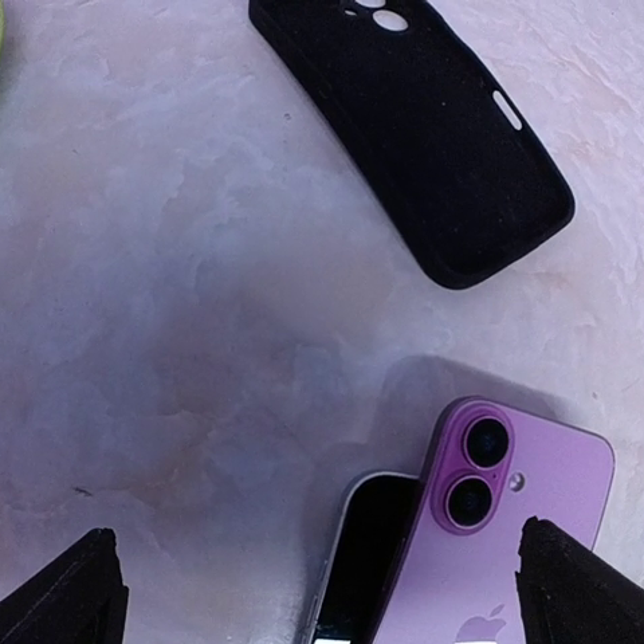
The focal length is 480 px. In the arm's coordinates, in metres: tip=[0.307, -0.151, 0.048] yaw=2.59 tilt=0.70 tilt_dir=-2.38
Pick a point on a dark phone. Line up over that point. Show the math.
Dark phone: at (373, 556)
Where the gripper would land: (291, 521)
Error right in the image ~ 0.022 m
Error up in the image ~ -0.009 m
Image right, in the arm's axes = (cos(yaw), sin(yaw)) = (cos(2.59), sin(2.59)) = (-0.852, 0.524)
Image up, in the arm's axes = (-sin(yaw), cos(yaw)) = (-0.524, -0.852)
Move = error right * image right + error up * image up = 0.022 * (-0.852, 0.524) + (-0.009) * (-0.524, -0.852) = (-0.014, 0.019) m
Goal = tip + move = (0.307, -0.151) + (-0.014, 0.019) = (0.293, -0.132) m
Distance to move = sqrt((-0.014)**2 + 0.019**2) = 0.024 m
Lined up before moving (within 0.02 m)? 0.024 >= 0.02, so no
